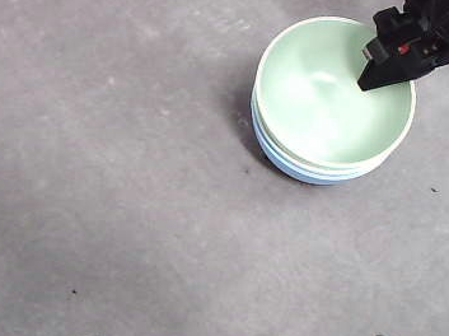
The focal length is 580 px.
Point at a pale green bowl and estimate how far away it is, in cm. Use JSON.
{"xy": [331, 125], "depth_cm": 54.8}
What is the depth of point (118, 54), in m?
0.588
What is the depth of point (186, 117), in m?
0.563
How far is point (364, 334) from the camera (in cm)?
49.2
